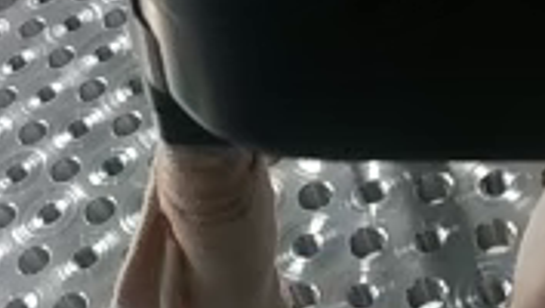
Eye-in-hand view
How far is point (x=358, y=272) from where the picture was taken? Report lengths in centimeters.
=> 20.2 cm
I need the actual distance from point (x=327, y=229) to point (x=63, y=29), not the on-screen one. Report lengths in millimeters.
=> 122 mm
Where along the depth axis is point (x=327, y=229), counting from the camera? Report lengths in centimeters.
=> 21.3 cm
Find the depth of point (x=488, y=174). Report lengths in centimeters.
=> 20.8 cm
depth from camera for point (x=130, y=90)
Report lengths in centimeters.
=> 26.5 cm
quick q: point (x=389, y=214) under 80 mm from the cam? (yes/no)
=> No
